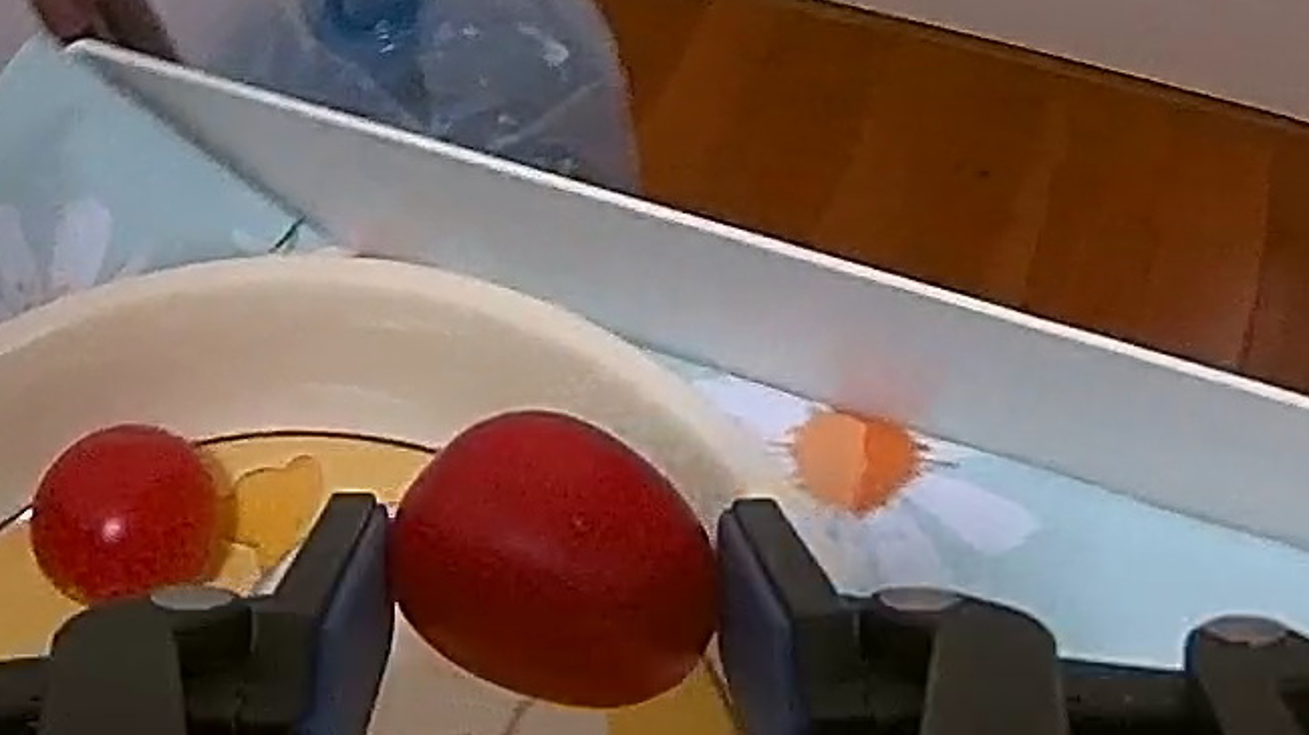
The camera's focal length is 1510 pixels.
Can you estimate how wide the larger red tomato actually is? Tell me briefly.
The real width of the larger red tomato is roughly 1.3 in.

